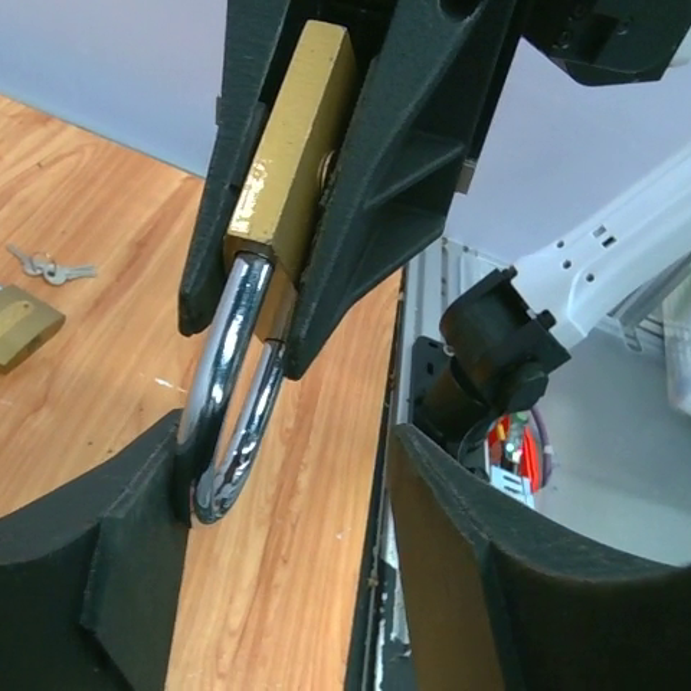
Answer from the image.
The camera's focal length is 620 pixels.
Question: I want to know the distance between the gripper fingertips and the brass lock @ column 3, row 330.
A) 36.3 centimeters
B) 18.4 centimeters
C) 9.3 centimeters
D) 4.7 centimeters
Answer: A

